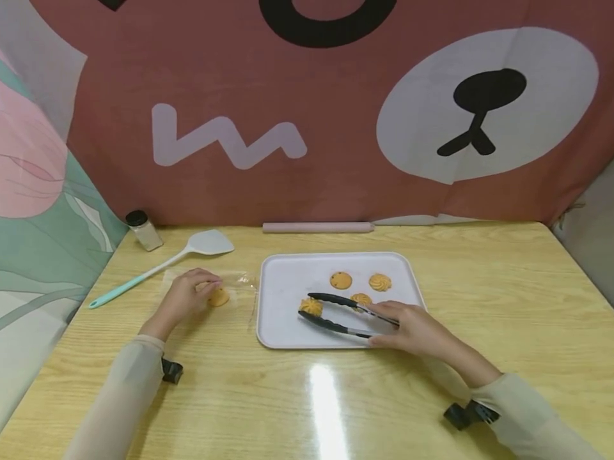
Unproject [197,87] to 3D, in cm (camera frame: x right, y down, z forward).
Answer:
(-17.7, -25.6, 47.6)

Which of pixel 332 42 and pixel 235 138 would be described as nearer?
pixel 332 42

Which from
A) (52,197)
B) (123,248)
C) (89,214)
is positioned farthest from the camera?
(123,248)

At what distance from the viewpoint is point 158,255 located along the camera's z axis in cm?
66.3

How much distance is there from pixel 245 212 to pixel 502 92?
51.9 cm

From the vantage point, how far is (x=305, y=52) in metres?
0.48

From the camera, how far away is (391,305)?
488 mm

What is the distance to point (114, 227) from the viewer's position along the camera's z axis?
0.68 meters

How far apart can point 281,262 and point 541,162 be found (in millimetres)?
547

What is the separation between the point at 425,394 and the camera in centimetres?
47.0

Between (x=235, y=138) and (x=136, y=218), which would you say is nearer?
(x=235, y=138)

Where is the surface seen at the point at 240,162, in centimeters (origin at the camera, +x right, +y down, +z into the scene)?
(-13.0, -14.6, 58.1)

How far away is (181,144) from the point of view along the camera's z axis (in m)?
0.55

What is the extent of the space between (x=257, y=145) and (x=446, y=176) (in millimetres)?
381

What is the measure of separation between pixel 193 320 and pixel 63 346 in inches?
9.47

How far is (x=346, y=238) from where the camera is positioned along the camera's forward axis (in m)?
0.71

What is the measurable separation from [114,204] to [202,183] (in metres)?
0.23

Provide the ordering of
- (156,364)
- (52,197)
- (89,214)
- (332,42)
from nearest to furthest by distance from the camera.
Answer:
(156,364) < (332,42) < (52,197) < (89,214)

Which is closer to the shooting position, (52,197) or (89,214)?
(52,197)

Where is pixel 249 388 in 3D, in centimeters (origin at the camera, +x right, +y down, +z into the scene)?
(-9.2, 27.7, 46.9)

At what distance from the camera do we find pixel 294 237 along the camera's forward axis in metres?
0.71

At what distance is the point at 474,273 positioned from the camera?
64.2 centimetres

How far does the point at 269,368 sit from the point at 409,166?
1.607 feet
